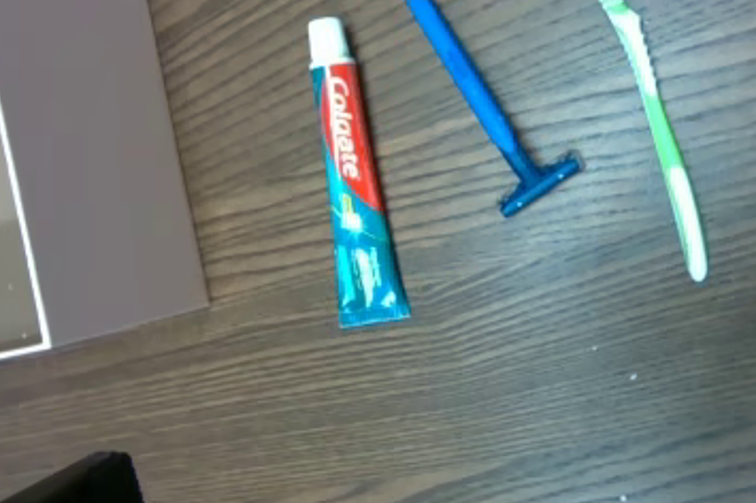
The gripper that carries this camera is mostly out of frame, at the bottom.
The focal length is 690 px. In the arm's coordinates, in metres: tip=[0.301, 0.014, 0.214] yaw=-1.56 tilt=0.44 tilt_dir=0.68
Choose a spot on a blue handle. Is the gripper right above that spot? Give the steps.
Blue handle: at (426, 11)
Going straight down, the gripper lands at: (600, 279)
Offset right in the image: about -0.081 m
Offset up in the image: about 0.121 m
Image right, in the arm's axes = (cos(yaw), sin(yaw)) = (cos(-1.56), sin(-1.56)) = (0.011, -1.000)
Image up, in the arm's axes = (-sin(yaw), cos(yaw)) = (1.000, 0.011)
Move = offset right * image right + offset up * image up = -0.081 * (0.011, -1.000) + 0.121 * (1.000, 0.011) = (0.120, 0.082) m
Goal = tip + move = (0.301, 0.014) + (0.120, 0.082) = (0.421, 0.096) m
Distance to move = sqrt(0.120^2 + 0.082^2) = 0.145 m
Lined up (within 0.02 m)? 0.145 >= 0.02, so no
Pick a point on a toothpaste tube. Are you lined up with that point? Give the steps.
Toothpaste tube: at (373, 301)
Going straight down, the gripper lands at: (600, 279)
Offset right in the image: about -0.106 m
Offset up in the image: about -0.014 m
Image right, in the arm's axes = (cos(yaw), sin(yaw)) = (cos(-1.56), sin(-1.56)) = (0.011, -1.000)
Image up, in the arm's axes = (-sin(yaw), cos(yaw)) = (1.000, 0.011)
Move = offset right * image right + offset up * image up = -0.106 * (0.011, -1.000) + (-0.014) * (1.000, 0.011) = (-0.015, 0.106) m
Goal = tip + move = (0.301, 0.014) + (-0.015, 0.106) = (0.286, 0.120) m
Distance to move = sqrt((-0.015)^2 + 0.106^2) = 0.107 m
Lined up (within 0.02 m)? 0.107 >= 0.02, so no
